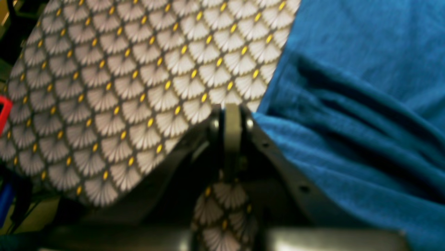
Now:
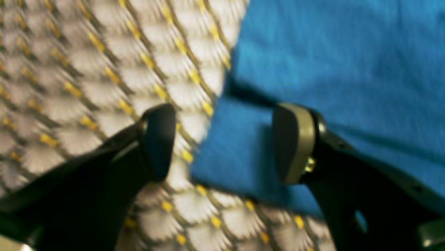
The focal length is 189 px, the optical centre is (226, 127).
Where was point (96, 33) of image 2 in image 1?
out of view
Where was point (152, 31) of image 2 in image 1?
out of view
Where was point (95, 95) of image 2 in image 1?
[215, 20]
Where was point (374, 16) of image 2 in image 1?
out of view
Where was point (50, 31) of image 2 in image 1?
out of view
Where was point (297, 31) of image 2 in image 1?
out of view
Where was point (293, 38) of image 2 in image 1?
out of view
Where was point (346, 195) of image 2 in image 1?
on the gripper
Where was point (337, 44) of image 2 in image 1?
out of view
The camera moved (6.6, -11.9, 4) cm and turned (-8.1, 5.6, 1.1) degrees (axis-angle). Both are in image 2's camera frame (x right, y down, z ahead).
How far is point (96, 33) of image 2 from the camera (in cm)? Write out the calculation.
Same point in image 1: out of view, so can't triangulate
Estimated depth ≈ 14.7 cm
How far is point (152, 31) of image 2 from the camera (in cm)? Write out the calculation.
Same point in image 1: out of view, so can't triangulate
Estimated depth ≈ 14.9 cm
